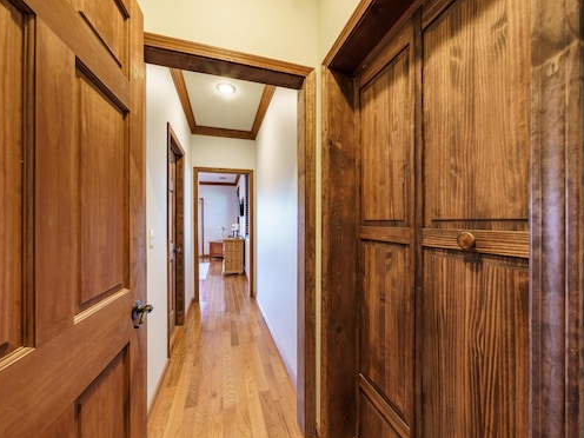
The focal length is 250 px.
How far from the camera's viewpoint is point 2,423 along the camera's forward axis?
1.33 feet

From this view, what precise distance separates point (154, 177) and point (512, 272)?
78.1 inches

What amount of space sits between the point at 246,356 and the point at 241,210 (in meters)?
4.44

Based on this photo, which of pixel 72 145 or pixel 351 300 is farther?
pixel 351 300

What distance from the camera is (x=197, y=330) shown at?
9.01ft

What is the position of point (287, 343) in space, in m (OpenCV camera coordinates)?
(-0.04, 1.03, 2.03)

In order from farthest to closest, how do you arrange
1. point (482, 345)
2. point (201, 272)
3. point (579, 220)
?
point (201, 272)
point (482, 345)
point (579, 220)

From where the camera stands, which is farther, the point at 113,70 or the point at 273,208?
the point at 273,208

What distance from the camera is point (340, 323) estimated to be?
125 cm

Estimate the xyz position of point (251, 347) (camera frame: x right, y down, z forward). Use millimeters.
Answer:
(-399, 1261, 2386)

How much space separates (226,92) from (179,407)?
9.12 ft

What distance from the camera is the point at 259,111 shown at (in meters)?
3.02

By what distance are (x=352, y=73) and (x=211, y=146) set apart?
9.24 feet

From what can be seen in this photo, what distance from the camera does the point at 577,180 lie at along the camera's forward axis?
41 cm

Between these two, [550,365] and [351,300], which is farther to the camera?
[351,300]

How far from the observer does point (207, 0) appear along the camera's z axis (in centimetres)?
122

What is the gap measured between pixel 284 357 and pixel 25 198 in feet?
6.92

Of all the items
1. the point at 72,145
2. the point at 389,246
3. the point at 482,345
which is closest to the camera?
the point at 72,145

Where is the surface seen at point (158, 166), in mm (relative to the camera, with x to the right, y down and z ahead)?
(-1022, -397, 1871)

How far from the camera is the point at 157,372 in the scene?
1.73 m

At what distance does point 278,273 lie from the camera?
2.43 m

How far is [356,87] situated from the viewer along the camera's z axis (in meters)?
1.28

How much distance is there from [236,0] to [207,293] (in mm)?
3883
